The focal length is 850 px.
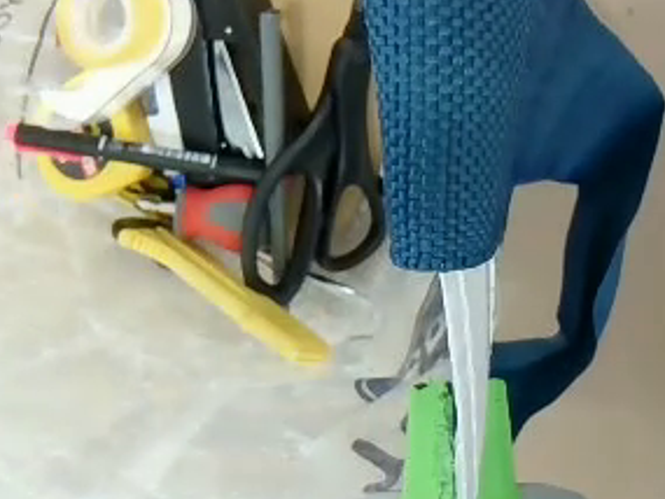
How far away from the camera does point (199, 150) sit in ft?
1.036

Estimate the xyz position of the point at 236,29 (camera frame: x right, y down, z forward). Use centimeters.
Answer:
(-3.5, -8.1, 30.5)

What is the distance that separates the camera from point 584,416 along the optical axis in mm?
398

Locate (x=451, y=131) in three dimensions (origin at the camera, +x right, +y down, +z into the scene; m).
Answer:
(0.014, -0.014, 0.099)

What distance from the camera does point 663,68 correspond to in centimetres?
36.4

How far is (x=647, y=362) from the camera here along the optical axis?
0.387 meters

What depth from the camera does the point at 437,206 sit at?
103mm

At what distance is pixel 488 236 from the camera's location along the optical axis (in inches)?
4.23

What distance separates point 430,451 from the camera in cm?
13.2

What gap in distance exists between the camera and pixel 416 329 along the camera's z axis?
345 mm

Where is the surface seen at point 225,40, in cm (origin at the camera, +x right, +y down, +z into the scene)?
(-4.0, -7.7, 30.6)

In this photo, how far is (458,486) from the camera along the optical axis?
118mm
